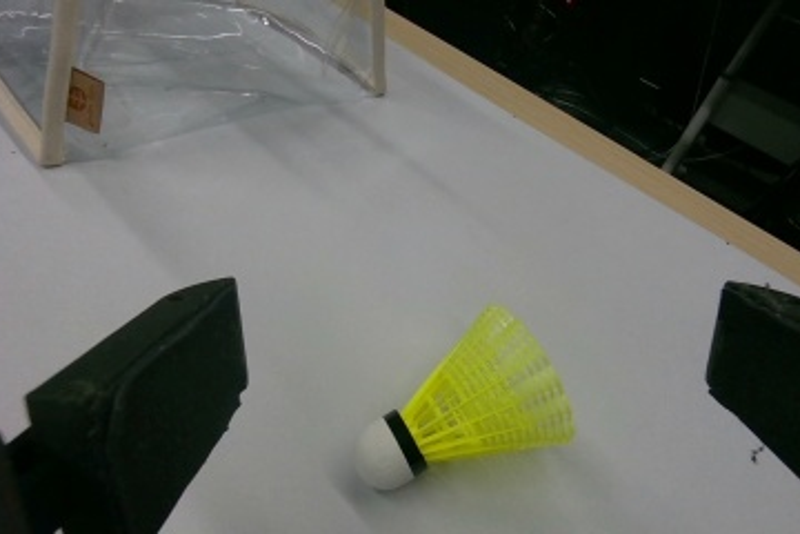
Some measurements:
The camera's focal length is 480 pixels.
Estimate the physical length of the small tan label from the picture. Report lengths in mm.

29 mm

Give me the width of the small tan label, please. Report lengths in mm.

19 mm

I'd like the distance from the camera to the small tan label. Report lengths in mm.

266 mm

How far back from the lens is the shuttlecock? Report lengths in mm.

179 mm

